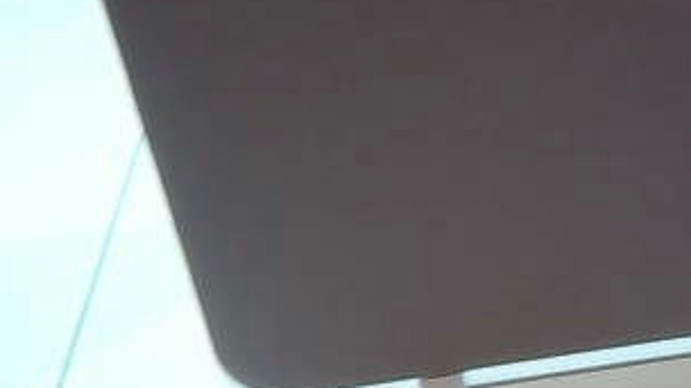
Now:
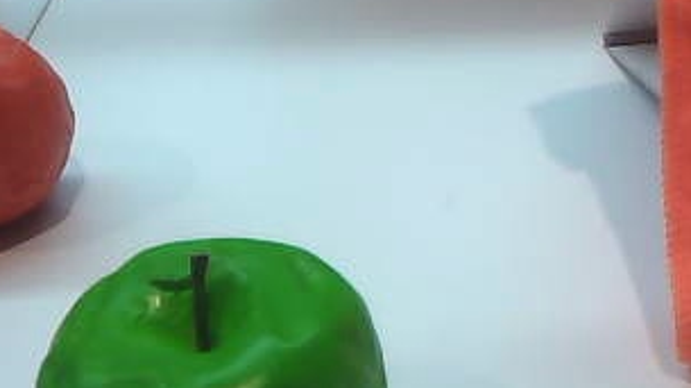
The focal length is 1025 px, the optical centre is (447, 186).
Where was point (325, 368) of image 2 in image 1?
out of view
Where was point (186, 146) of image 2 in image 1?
out of view
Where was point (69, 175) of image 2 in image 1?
out of view
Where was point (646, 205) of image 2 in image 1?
out of view
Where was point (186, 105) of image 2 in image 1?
out of view
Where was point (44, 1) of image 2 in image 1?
out of view
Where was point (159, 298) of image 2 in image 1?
out of view
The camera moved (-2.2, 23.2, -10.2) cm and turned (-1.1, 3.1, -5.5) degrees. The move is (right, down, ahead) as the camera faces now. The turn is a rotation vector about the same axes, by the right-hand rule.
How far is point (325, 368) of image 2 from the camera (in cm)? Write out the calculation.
In image 1: out of view, so can't triangulate
Depth by eye ≈ 22.1 cm
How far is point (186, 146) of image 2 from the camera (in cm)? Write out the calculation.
In image 1: out of view, so can't triangulate
Depth by eye ≈ 42.5 cm
